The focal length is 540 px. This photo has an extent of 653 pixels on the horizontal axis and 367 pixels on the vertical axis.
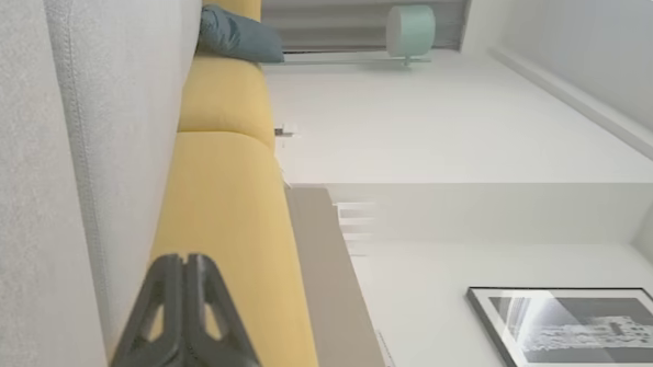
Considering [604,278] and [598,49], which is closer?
[604,278]

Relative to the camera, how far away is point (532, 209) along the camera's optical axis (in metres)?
2.361

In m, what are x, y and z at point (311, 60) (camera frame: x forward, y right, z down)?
(3.671, -0.115, -0.803)

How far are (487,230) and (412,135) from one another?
56.9 cm

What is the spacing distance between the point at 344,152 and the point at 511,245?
766mm

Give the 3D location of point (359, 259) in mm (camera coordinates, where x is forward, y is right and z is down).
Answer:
(2197, 121, 299)

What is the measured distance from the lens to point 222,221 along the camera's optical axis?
4.085 feet

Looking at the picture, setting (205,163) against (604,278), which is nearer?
(205,163)

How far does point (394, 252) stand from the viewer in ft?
7.436

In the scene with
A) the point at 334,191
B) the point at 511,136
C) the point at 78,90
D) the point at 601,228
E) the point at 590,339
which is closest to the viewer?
the point at 78,90

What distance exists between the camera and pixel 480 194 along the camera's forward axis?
2289 mm

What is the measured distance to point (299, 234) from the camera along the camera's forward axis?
72.29 inches

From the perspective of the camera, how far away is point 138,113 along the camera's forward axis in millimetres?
749

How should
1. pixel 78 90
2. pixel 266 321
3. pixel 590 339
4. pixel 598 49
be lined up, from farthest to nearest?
1. pixel 598 49
2. pixel 590 339
3. pixel 266 321
4. pixel 78 90

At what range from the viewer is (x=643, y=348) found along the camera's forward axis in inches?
74.37

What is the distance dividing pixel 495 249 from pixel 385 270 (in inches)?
19.20

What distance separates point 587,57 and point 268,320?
9.364ft

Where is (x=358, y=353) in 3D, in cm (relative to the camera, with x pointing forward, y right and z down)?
(136.5, 7.7, 42.2)

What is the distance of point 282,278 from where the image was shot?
1.101m

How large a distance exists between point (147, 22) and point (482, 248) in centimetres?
181.8

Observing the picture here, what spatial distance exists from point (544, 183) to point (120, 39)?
6.479 ft

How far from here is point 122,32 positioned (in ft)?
2.258

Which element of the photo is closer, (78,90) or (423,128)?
(78,90)
